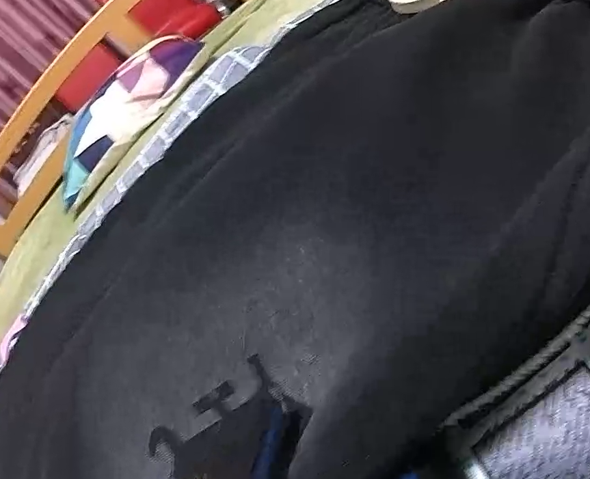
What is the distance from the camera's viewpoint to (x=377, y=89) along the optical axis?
159mm

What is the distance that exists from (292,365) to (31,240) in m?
1.022

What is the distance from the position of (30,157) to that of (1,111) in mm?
491

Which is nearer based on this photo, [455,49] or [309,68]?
[455,49]

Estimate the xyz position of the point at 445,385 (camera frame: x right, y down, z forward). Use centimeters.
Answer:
(3.4, 3.3, 8.8)

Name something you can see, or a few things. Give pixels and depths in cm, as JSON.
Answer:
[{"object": "printed emblem", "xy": [222, 413], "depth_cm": 13.2}]

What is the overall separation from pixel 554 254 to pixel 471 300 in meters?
0.024

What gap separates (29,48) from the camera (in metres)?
1.804

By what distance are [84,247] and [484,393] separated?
1.283 feet

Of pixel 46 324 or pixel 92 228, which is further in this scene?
pixel 92 228

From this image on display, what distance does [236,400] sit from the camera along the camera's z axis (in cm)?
13.3

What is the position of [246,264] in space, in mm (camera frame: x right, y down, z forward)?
(-18, 9, 156)

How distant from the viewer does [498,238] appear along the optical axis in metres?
0.099

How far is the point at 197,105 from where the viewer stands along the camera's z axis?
1.531ft

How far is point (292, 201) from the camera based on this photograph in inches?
6.17

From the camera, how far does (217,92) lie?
1.475ft

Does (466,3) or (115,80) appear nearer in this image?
(466,3)

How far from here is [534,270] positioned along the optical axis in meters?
0.088
